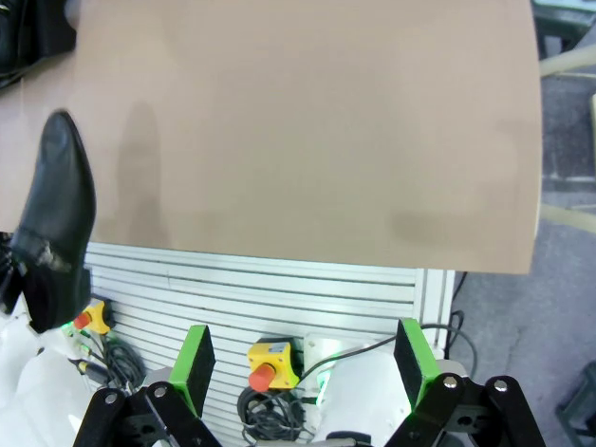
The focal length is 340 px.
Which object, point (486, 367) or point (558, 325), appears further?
point (486, 367)

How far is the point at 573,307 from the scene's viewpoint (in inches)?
41.17

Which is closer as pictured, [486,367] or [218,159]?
[218,159]

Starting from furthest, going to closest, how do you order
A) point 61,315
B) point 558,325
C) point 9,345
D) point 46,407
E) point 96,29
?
1. point 558,325
2. point 46,407
3. point 9,345
4. point 96,29
5. point 61,315

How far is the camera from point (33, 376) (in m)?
0.839

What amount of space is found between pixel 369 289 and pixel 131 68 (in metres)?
0.499

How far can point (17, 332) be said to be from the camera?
0.617 m

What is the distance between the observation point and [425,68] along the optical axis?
1.045 feet

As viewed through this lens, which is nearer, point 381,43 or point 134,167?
point 381,43

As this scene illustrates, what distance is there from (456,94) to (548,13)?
82.0 cm

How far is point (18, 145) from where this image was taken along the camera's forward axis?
57.1 centimetres

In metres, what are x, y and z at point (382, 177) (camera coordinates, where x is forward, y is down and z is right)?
(0.360, -0.049, 0.091)

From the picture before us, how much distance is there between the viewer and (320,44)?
1.134 feet

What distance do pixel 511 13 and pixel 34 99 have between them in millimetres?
802

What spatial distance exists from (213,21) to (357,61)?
19.3 cm

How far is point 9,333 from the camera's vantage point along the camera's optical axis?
593 millimetres

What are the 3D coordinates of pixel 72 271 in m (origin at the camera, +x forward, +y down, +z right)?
(0.351, 0.057, -0.271)

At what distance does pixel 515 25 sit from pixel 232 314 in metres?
0.640

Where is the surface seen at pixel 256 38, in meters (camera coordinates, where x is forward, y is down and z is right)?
(0.366, -0.218, -0.049)

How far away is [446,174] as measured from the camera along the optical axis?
33.8 centimetres

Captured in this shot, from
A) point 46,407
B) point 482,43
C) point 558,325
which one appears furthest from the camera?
point 558,325

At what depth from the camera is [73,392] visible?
0.936 metres

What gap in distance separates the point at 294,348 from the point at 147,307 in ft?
1.167
